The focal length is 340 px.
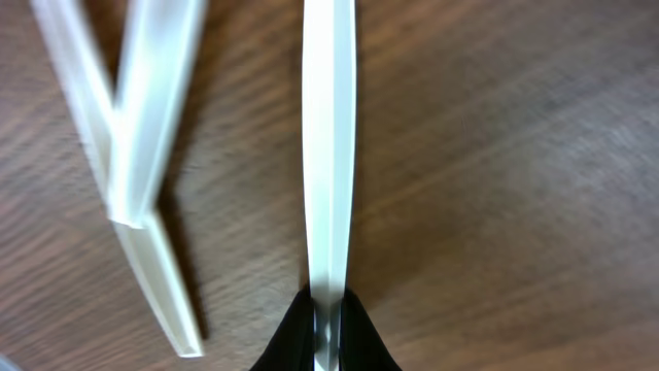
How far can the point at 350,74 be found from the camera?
71mm

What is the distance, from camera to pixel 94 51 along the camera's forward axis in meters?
0.071

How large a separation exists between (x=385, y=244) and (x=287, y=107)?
0.141 feet

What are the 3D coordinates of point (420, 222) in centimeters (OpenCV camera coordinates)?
(2.4, 1.0, 8.5)

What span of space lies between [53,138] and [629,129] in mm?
134

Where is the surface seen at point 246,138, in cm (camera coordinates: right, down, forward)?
(-1.9, -1.1, 7.8)

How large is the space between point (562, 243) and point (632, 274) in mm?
23

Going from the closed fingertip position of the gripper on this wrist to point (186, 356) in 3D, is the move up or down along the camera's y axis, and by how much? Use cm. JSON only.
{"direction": "down", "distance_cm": 2.0}

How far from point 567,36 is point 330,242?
69 millimetres

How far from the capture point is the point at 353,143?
0.254ft

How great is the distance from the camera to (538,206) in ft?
0.269

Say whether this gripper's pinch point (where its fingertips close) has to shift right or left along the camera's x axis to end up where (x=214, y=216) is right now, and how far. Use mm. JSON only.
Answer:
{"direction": "left", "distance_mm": 29}

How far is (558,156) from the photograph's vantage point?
77 millimetres

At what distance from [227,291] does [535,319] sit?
0.090 meters

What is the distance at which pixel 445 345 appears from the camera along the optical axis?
0.332ft

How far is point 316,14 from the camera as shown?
6.7cm

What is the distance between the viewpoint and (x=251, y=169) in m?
0.081

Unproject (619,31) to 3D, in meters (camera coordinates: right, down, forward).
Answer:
(0.059, -0.031, 0.066)

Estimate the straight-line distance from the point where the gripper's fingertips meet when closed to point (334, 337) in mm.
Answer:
10

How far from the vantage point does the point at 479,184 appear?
3.17 inches

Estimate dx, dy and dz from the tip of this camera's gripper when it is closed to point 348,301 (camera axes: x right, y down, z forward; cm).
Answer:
(0.6, -0.6, -1.2)
